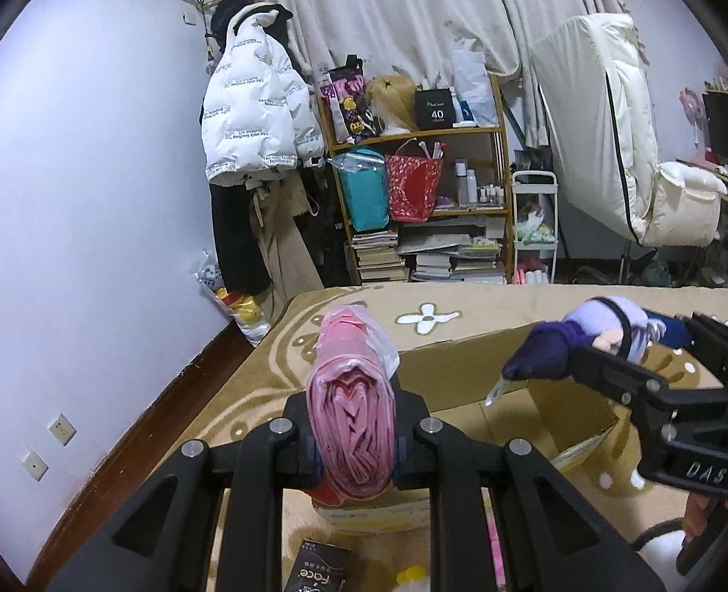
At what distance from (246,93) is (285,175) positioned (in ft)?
1.307

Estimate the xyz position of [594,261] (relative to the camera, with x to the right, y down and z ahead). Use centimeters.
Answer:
(123.3, -18.2, 118.9)

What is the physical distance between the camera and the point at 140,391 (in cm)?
83.0

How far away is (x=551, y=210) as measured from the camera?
1.005 metres

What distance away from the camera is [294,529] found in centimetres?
21.7

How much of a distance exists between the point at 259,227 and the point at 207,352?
0.610 m

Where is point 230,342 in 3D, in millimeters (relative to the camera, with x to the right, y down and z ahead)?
(-639, 225, 1288)

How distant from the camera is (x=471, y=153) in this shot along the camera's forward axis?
1.121 m

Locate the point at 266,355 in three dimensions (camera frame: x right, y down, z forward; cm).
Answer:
(-17.9, 11.0, 51.1)

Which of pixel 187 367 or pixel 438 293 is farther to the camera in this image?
pixel 187 367

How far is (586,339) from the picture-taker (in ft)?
0.355

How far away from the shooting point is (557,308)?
0.452 meters

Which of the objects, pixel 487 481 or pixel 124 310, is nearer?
pixel 487 481

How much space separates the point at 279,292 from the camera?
3.958 feet

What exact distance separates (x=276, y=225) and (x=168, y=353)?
0.689 meters

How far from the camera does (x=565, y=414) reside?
22.7cm

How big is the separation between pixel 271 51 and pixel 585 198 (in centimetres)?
125.1

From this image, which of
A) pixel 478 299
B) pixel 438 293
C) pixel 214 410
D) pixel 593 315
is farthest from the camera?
pixel 438 293

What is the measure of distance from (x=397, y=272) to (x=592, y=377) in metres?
1.140

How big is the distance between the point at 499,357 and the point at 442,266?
3.147 feet

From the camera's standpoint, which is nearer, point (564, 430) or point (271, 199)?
point (564, 430)

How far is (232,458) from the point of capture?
6.4 cm

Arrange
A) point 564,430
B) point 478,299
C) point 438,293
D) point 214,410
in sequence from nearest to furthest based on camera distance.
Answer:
point 564,430 → point 214,410 → point 478,299 → point 438,293
